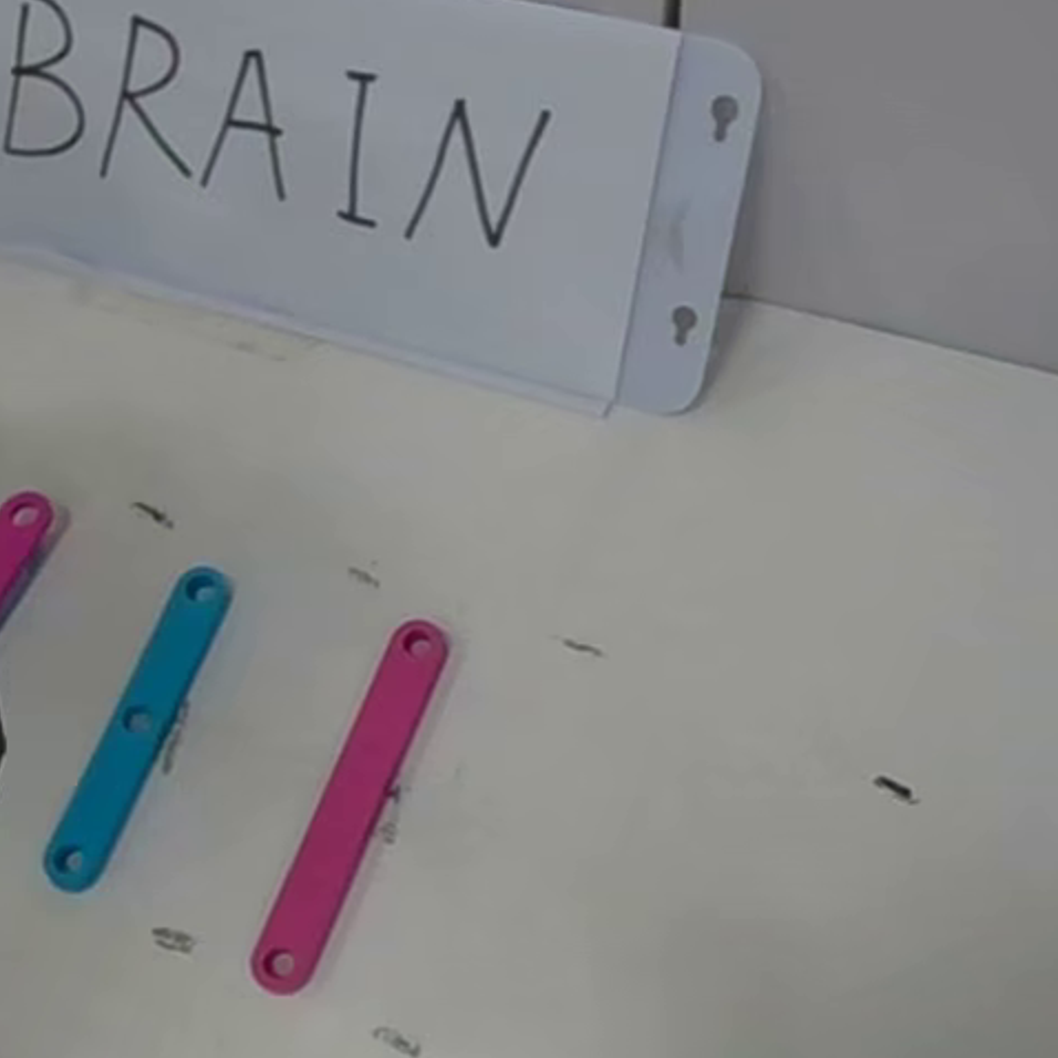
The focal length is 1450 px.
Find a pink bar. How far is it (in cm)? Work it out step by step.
Pixel: (368, 769)
Edge pixels: (271, 991), (428, 622)
Apparent size = √((428 - 271)² + (991 - 622)²) = 401 px
Actual size ≈ 12.9 cm
Distance = focal length · actual size / apparent size = 1450 · 12.9 / 401 = 46.6 cm
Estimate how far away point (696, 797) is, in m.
0.440
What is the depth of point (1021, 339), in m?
0.483
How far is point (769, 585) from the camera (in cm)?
46.7
